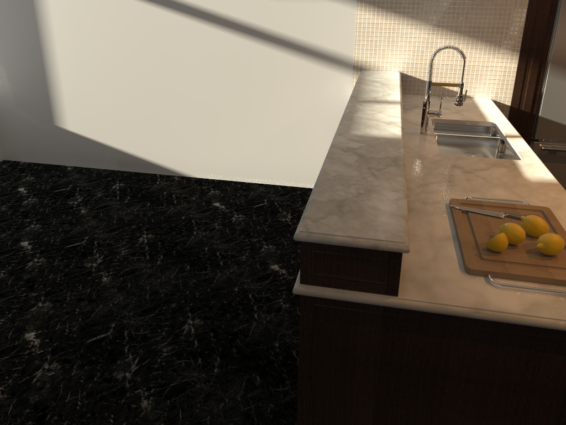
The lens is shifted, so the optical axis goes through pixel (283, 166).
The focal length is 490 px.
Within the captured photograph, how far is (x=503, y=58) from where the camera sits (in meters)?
3.75

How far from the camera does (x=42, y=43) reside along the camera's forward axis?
4.55 metres

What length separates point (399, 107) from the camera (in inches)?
111

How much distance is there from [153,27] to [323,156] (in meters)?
1.87

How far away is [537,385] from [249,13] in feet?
11.1

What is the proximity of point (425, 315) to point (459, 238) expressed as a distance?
1.27ft

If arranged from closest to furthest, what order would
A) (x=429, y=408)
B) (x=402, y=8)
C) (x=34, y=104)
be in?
(x=429, y=408), (x=402, y=8), (x=34, y=104)

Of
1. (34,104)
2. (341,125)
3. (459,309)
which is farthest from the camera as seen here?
(34,104)

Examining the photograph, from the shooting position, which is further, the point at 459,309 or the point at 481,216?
the point at 481,216

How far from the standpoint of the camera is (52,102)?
4743mm

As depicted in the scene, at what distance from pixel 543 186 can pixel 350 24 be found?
7.18 feet

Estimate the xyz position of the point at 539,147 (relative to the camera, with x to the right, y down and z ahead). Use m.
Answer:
(2.06, -0.15, 3.92)

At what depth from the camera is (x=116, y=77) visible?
4508mm

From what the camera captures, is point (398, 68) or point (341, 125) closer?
point (341, 125)

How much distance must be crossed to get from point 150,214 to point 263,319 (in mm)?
1606

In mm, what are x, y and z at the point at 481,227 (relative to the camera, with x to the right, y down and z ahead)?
(730, 223, 1792)

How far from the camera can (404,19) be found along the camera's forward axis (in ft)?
12.5

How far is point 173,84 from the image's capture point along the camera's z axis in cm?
441

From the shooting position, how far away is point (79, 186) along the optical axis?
176 inches

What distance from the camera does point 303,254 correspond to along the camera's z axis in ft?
4.74

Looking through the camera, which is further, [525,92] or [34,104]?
[34,104]

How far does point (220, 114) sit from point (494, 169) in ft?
8.59

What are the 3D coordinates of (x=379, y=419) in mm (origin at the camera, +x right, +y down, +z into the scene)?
(321, 843, 1625)
